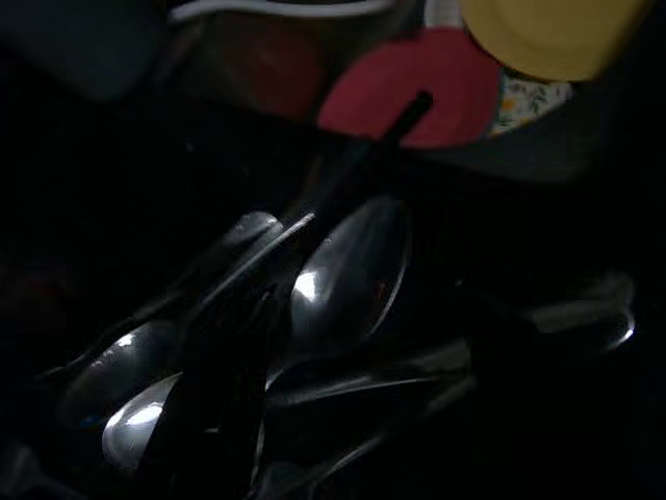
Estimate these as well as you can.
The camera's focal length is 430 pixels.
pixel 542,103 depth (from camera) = 38.9 cm
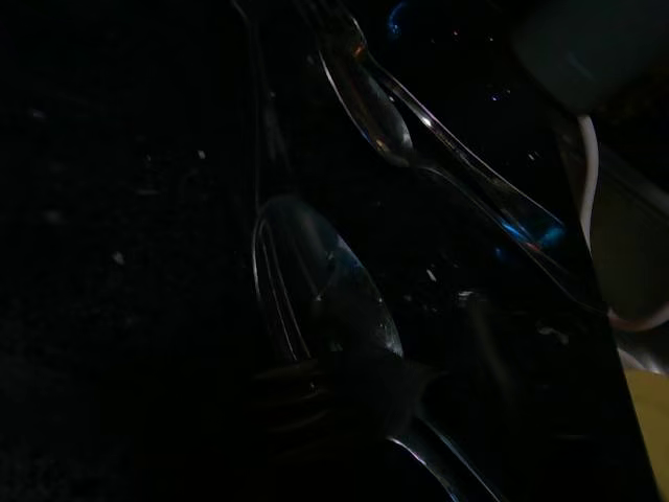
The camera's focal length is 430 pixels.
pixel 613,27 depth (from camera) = 35.0 cm
